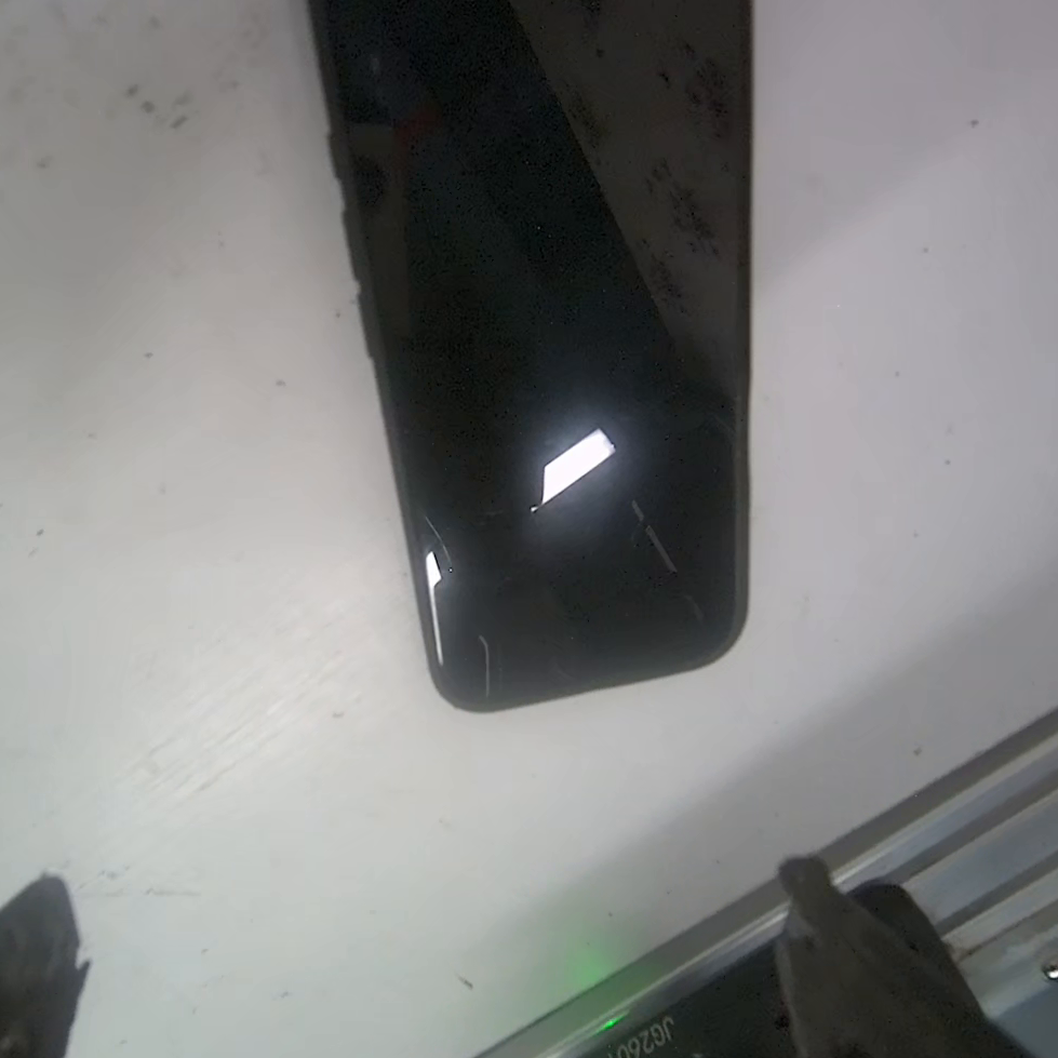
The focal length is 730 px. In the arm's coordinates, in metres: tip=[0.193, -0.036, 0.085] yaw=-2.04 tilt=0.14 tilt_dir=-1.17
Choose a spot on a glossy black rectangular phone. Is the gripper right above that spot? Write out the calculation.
Glossy black rectangular phone: pixel (534, 10)
Where the gripper would land: (383, 605)
Offset right in the picture ≈ 0.028 m
Offset up in the picture ≈ 0.109 m
Picture right, in the arm's axes = (cos(yaw), sin(yaw)) = (cos(-2.04), sin(-2.04)) = (-0.452, -0.892)
Picture up, in the arm's axes = (-sin(yaw), cos(yaw)) = (0.892, -0.452)
Move = offset right × picture right + offset up × picture up = 0.028 × (-0.452, -0.892) + 0.109 × (0.892, -0.452) = (0.085, -0.074) m
New position = tip + move = (0.193, -0.036) + (0.085, -0.074) = (0.278, -0.110) m
Distance to move = √(0.085² + (-0.074)²) = 0.113 m
Lined up (within 0.02 m)? 0.113 ≥ 0.02, so no
